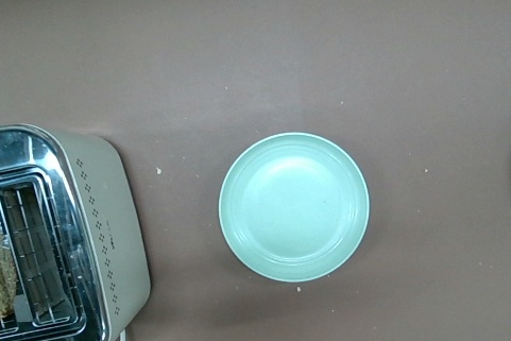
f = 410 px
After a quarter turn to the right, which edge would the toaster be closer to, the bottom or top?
Top.
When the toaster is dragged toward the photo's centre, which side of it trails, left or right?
Left.
